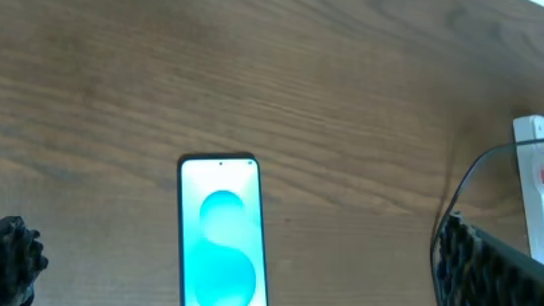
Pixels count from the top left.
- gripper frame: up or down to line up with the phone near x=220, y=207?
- Go down.
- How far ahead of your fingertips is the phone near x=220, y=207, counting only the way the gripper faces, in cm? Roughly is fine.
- Looks like 22 centimeters.
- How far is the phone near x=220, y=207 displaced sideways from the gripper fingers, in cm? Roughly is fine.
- Probably 2 centimeters to the left.
